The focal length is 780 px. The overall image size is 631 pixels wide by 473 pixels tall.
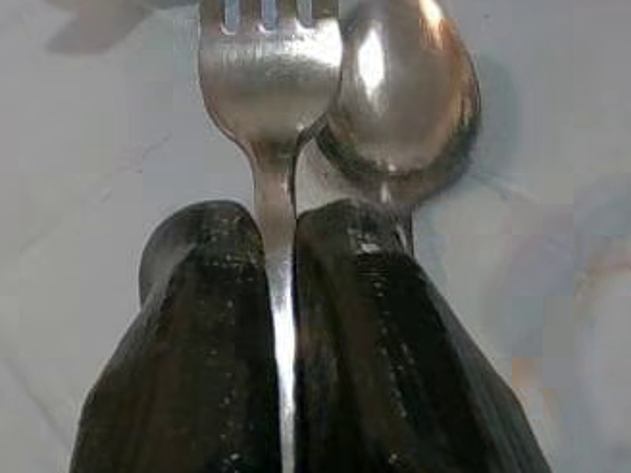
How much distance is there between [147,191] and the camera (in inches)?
7.22

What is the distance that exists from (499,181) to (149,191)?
79 mm

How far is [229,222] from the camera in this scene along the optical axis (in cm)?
9.1

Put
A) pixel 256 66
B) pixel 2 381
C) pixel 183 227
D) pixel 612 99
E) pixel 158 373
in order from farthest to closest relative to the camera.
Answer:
pixel 612 99 → pixel 2 381 → pixel 256 66 → pixel 183 227 → pixel 158 373

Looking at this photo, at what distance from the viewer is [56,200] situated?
0.185 m

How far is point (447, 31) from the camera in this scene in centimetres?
17.4

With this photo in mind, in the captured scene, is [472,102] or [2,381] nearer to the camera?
[2,381]

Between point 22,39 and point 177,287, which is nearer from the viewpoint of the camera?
point 177,287

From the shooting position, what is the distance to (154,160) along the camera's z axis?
193 mm

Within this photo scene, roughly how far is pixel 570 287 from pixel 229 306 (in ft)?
0.308

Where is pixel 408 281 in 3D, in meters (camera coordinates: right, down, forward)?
(0.009, 0.004, 0.077)

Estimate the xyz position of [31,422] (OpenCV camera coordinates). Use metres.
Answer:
(-0.051, 0.033, 0.136)

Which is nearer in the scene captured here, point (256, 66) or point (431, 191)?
point (256, 66)

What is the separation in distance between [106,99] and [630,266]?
0.467 ft

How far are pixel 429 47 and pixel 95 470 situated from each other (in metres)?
0.129

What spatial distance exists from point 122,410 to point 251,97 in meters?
0.061

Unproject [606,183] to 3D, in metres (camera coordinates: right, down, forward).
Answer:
(0.059, -0.011, 0.170)

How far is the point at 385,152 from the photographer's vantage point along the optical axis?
161mm

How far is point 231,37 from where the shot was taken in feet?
0.386

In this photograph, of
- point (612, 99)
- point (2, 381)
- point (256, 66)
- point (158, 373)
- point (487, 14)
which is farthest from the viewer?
point (487, 14)

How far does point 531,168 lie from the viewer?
0.175 metres

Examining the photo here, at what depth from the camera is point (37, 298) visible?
0.160 m

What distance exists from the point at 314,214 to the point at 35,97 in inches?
6.29
